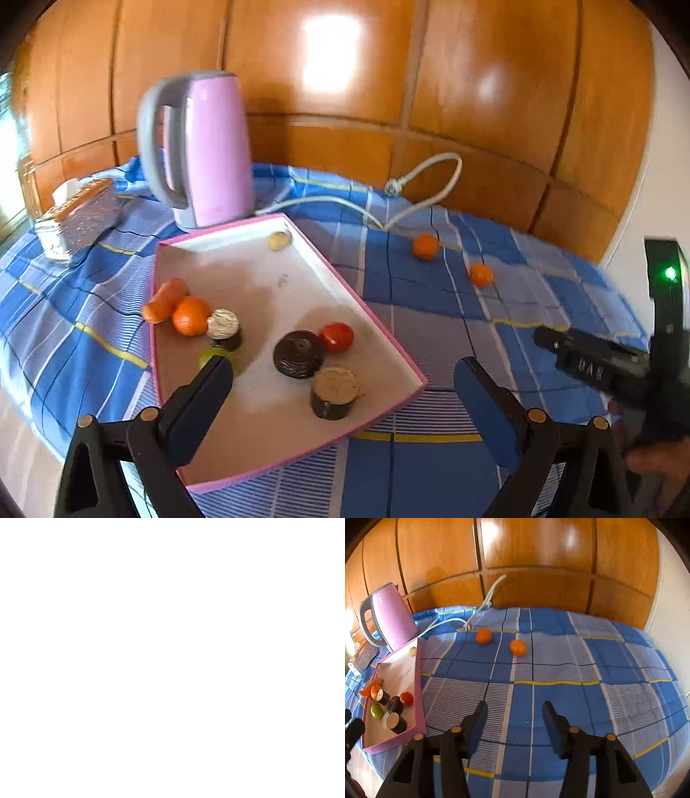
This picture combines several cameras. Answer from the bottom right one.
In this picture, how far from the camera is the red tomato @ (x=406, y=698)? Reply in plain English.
0.175 meters, roughly.
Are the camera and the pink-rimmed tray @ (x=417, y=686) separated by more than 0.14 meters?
yes
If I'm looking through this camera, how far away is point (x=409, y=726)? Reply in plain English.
Depth: 0.157 meters.
